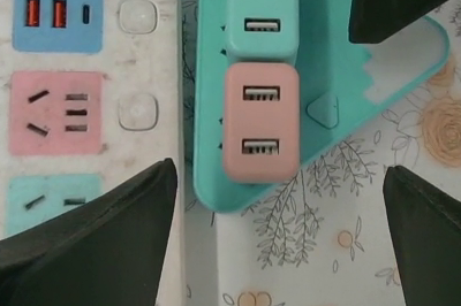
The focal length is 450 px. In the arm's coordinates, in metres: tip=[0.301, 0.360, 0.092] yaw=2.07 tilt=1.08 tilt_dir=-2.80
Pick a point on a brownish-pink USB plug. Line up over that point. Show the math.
Brownish-pink USB plug: pixel (263, 90)
Spot straight below the gripper: (276, 175)
Gap right in the picture ≈ -0.005 m
Gap up in the picture ≈ 0.028 m
Picture right, in the arm's axes = (cos(yaw), sin(yaw)) = (cos(2.07), sin(2.07)) = (-0.479, 0.878)
Picture up, in the arm's axes = (-sin(yaw), cos(yaw)) = (-0.878, -0.479)
Move = gap right · picture right + gap up · picture up = -0.005 · (-0.479, 0.878) + 0.028 · (-0.878, -0.479) = (-0.022, -0.018) m
Target = tip + move = (0.301, 0.360) + (-0.022, -0.018) = (0.279, 0.342) m
Distance to move = √((-0.022)² + (-0.018)²) = 0.028 m
Already lined up (within 0.02 m)? 0.028 ≥ 0.02, so no
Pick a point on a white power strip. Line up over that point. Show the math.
White power strip: pixel (81, 92)
Spot straight below the gripper: (276, 175)
Gap right in the picture ≈ -0.070 m
Gap up in the picture ≈ 0.034 m
Picture right, in the arm's axes = (cos(yaw), sin(yaw)) = (cos(2.07), sin(2.07)) = (-0.479, 0.878)
Picture up, in the arm's axes = (-sin(yaw), cos(yaw)) = (-0.878, -0.479)
Move = gap right · picture right + gap up · picture up = -0.070 · (-0.479, 0.878) + 0.034 · (-0.878, -0.479) = (0.004, -0.078) m
Target = tip + move = (0.301, 0.360) + (0.004, -0.078) = (0.305, 0.282) m
Distance to move = √(0.004² + (-0.078)²) = 0.078 m
Already lined up (within 0.02 m)? 0.078 ≥ 0.02, so no
